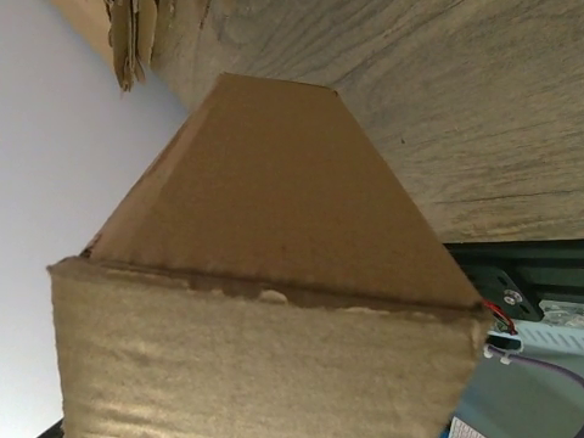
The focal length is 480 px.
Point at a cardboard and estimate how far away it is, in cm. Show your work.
Location: (270, 331)
Endpoints: (54, 317), (488, 317)
Span in pixels = 488 - 54 = 434 px
Physical span: about 5.3 cm
Depth = focal length * physical span / span in pixels = 480 * 5.3 / 434 = 5.9 cm
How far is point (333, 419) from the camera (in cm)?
6.3
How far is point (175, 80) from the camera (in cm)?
61.6
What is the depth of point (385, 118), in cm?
37.5
